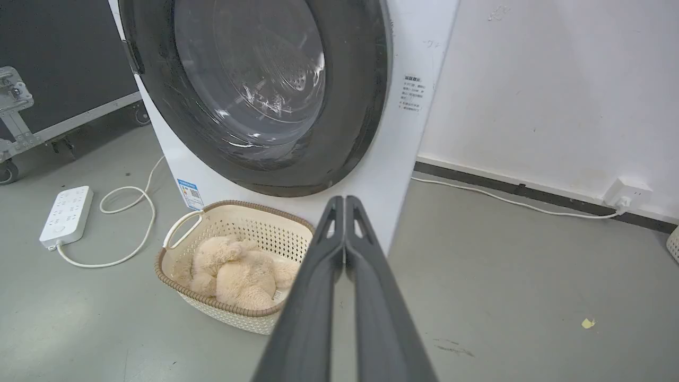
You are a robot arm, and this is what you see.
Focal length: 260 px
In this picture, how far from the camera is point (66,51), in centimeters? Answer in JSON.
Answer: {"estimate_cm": 86.6}
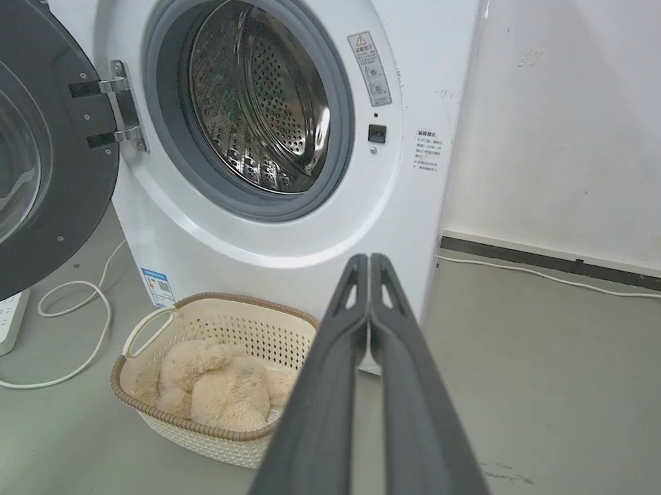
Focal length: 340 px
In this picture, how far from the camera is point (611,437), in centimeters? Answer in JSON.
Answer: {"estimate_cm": 55.0}
